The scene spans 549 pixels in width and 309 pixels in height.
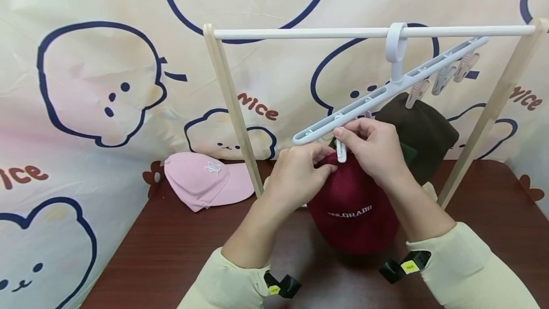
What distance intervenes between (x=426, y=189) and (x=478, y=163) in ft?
0.788

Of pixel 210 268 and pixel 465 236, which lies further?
pixel 210 268

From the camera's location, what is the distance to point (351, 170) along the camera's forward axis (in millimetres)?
394

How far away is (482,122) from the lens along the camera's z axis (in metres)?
0.394

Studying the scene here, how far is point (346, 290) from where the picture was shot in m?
0.492

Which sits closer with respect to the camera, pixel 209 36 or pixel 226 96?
pixel 209 36

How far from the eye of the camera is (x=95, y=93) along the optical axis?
1.802 feet

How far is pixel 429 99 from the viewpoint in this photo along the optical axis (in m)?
0.559

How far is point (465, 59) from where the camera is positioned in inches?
16.76

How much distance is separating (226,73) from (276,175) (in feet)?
0.637

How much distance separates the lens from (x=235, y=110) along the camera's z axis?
1.518ft

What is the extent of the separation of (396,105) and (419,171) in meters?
0.154

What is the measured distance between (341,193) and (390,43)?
23.9cm

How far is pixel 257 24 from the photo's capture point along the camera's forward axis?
1.636ft

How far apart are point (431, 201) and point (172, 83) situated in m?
0.576

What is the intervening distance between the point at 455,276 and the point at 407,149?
26.2 cm

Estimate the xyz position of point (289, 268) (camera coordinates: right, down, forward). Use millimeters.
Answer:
(30, 263, 542)

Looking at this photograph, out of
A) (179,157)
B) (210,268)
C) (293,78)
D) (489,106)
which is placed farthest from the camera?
(179,157)

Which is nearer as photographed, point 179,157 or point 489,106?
point 489,106

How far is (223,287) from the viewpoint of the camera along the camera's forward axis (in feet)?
1.058

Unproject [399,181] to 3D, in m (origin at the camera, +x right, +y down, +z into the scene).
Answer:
(0.157, 0.038, 0.314)

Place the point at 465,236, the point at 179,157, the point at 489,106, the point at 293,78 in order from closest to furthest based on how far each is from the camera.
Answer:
the point at 465,236
the point at 489,106
the point at 293,78
the point at 179,157

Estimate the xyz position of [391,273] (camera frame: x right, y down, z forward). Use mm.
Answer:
(151, 172, 321)
